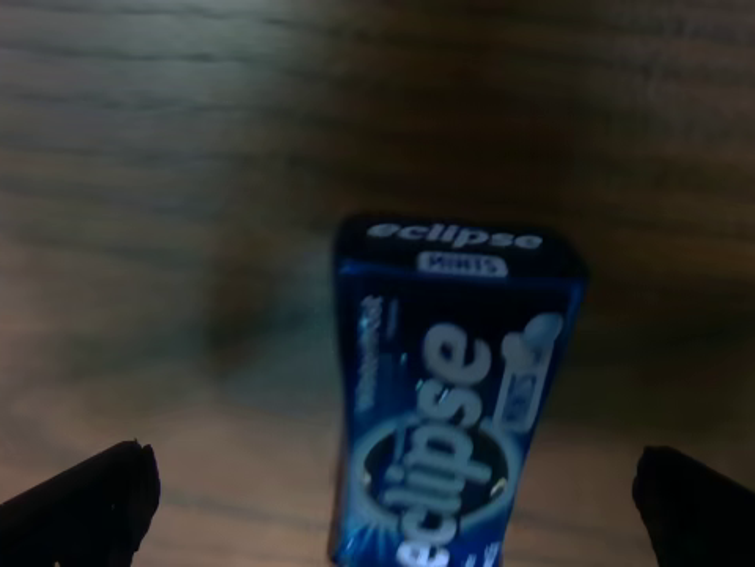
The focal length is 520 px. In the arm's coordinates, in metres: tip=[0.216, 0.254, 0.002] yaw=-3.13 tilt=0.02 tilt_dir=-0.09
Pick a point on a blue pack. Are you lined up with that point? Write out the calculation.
Blue pack: pixel (455, 413)
Spot straight below the gripper: (403, 446)
Error right in the picture ≈ 0.009 m
Error up in the picture ≈ 0.012 m
Picture right, in the arm's axes = (cos(yaw), sin(yaw)) = (cos(-3.13), sin(-3.13)) = (-1.000, -0.012)
Picture up, in the arm's axes = (-sin(yaw), cos(yaw)) = (0.012, -1.000)
Move = error right × picture right + error up × picture up = 0.009 × (-1.000, -0.012) + 0.012 × (0.012, -1.000) = (-0.009, -0.012) m
New position = tip + move = (0.216, 0.254) + (-0.009, -0.012) = (0.207, 0.242) m
Distance to move = √((-0.009)² + (-0.012)²) = 0.015 m
Lined up (within 0.02 m)? 0.015 < 0.02, so yes
